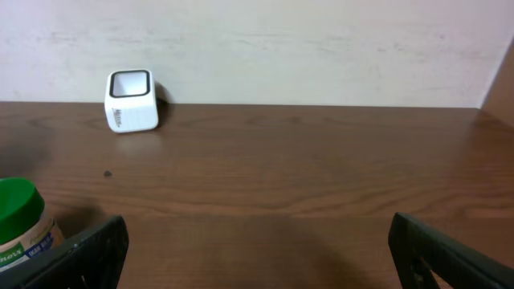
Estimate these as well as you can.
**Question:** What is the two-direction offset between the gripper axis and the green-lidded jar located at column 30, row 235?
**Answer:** Shift 18.3 centimetres to the left and 8.5 centimetres down.

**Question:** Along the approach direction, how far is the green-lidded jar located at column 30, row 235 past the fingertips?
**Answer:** It's 8.7 centimetres.

